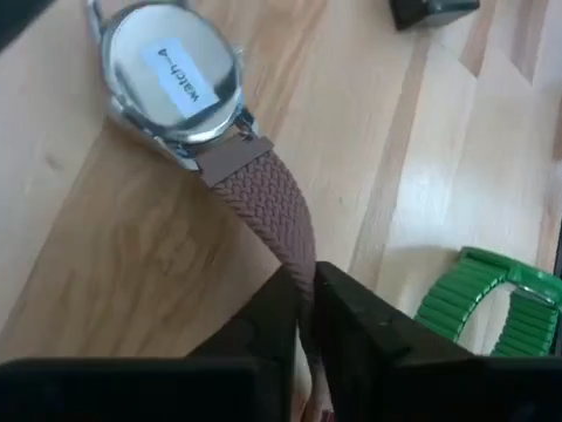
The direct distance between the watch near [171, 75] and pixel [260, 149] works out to 2.8cm.
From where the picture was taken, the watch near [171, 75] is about 9.0cm away.
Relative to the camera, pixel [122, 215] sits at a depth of 9.5cm.
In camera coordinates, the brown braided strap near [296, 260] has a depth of 9.6cm.
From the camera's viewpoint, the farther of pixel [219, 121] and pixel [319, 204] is pixel [319, 204].
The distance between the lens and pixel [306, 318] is 9.7cm.
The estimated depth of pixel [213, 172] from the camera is 9.3cm.
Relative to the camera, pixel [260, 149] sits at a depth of 9.9cm.
